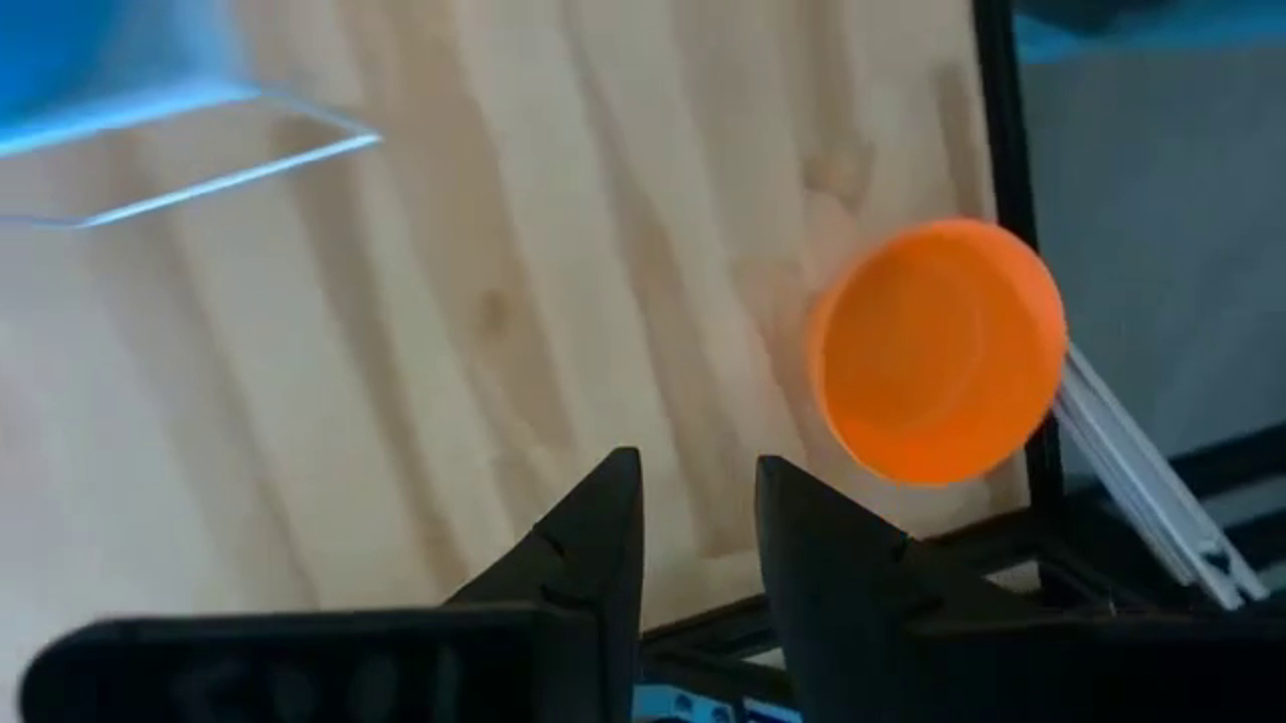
How wide does the orange bowl at (935, 324) measure?
About 0.12 meters.

Work out how far the blue bowl at (37, 49) is from the camera's viewpoint.
About 0.25 meters.

